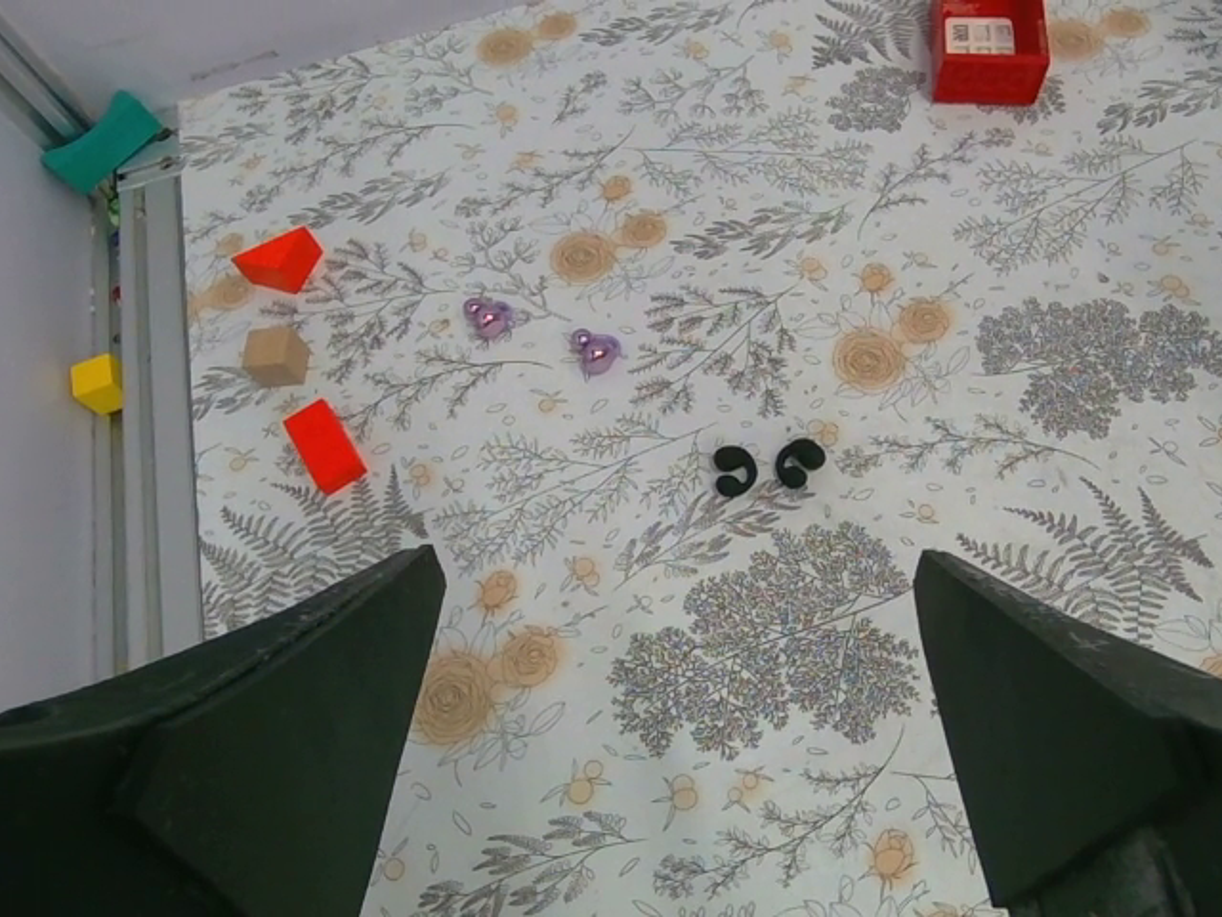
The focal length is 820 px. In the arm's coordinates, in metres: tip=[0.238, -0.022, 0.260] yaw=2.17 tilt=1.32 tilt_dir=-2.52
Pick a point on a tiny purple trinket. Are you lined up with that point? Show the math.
Tiny purple trinket: pixel (598, 348)
Where the gripper would land if lowered straight down: (723, 747)
Gap right in the image ≈ -0.064 m
Gap up in the image ≈ 0.207 m
Image right, in the arm's axes = (cos(yaw), sin(yaw)) = (cos(2.17), sin(2.17)) = (-0.564, 0.826)
Image up, in the arm's axes = (-sin(yaw), cos(yaw)) = (-0.826, -0.564)
Move = gap right · image right + gap up · image up = -0.064 · (-0.564, 0.826) + 0.207 · (-0.826, -0.564) = (-0.135, -0.170) m
Goal = tip + move = (0.238, -0.022) + (-0.135, -0.170) = (0.103, -0.192) m
Length of the move = √((-0.135)² + (-0.170)²) = 0.217 m
Lined up (within 0.02 m)? 0.217 ≥ 0.02, so no
